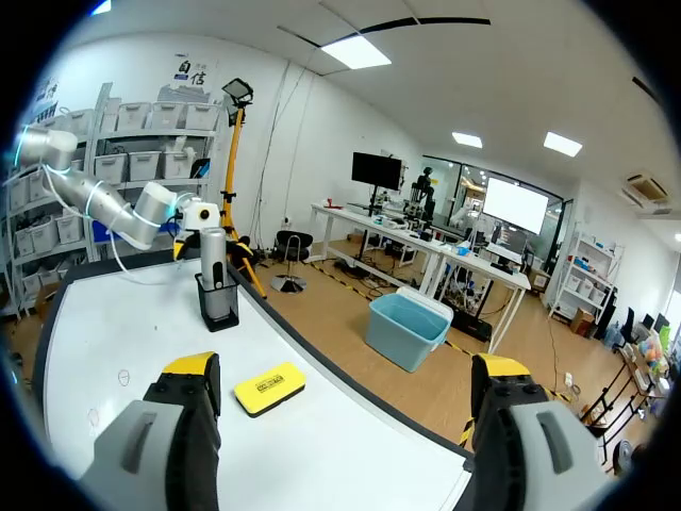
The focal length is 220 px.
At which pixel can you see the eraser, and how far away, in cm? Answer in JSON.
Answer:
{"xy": [270, 388], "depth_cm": 27.1}

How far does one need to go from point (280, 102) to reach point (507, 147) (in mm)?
4061

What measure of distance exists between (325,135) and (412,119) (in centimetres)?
200.0

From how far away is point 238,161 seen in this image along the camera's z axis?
7.047 ft

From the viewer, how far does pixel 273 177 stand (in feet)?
8.458

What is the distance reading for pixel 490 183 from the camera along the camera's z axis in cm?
163.7

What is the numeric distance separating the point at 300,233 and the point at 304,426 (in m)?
1.679

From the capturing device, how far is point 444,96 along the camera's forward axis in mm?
2336

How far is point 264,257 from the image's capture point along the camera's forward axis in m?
2.620

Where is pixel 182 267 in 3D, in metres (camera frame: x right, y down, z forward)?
(-0.506, 0.022, 0.560)

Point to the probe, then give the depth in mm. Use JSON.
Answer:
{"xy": [213, 261], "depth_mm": 345}

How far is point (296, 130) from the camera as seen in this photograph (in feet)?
8.308

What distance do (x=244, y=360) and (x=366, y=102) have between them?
4.150 m

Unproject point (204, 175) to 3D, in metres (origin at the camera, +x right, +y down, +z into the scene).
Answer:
(-1.208, -0.731, 1.542)

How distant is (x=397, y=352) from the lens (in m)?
1.397

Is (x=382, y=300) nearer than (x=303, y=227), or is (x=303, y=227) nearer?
(x=382, y=300)

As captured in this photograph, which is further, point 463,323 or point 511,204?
point 463,323

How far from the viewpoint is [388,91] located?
2670 mm

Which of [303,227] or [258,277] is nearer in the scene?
[258,277]
